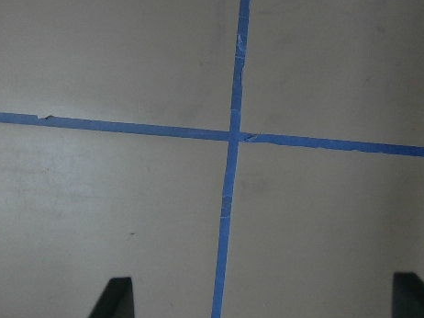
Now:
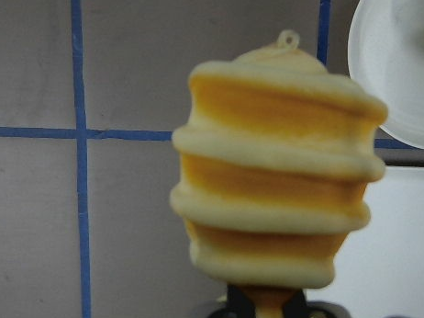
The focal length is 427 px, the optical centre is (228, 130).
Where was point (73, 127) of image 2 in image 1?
[227, 129]
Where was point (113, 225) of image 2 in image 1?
[254, 231]
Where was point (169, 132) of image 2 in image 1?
[323, 139]
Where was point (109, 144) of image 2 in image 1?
[260, 149]
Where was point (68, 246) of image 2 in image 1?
[206, 251]
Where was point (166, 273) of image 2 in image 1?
[302, 283]
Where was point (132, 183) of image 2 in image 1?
[279, 189]
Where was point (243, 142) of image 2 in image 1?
out of view
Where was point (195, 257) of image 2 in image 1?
moved
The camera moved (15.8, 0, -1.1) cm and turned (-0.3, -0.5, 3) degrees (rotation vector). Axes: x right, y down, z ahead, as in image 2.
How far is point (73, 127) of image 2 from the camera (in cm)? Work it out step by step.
Match in image 1: (227, 129)
Lens distortion: small
Corrected for the turn = (227, 129) rotated by (0.3, 0.5, -3) degrees = (231, 127)
Shift in x = 231 − 73 = 158 px
Pixels from centre = 231 − 228 = 3 px
Depth = (focal length × move right − pixels from centre × move ahead) / shift = (427 × 15.8 − 3 × (-1.1)) / 158 = (6746.6 − (-3.3)) / 158 = 6749.9 / 158 = 42.7 cm
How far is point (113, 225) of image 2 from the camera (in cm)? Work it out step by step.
Match in image 1: (254, 231)
Lens distortion: small
Corrected for the turn = (254, 231) rotated by (0.3, 0.5, -3) degrees = (263, 227)
Shift in x = 263 − 113 = 150 px
Pixels from centre = 263 − 228 = 35 px
Depth = (focal length × move right − pixels from centre × move ahead) / shift = (427 × 15.8 − 35 × (-1.1)) / 150 = (6746.6 − (-38.5)) / 150 = 6785.1 / 150 = 45.2 cm
